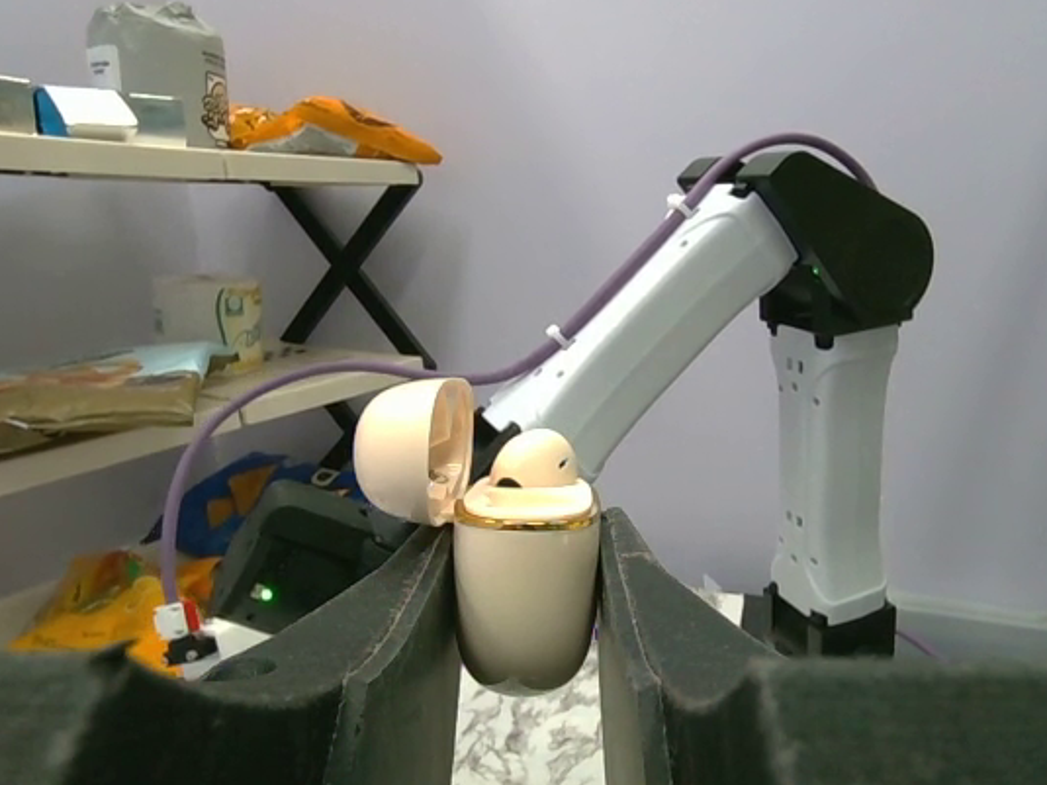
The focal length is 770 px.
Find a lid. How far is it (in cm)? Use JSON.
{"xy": [413, 431], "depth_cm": 12.4}
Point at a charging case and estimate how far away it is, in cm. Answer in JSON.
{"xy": [527, 539], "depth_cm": 11.9}
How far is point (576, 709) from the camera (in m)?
0.033
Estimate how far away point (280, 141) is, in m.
0.694
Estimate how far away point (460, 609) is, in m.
0.094
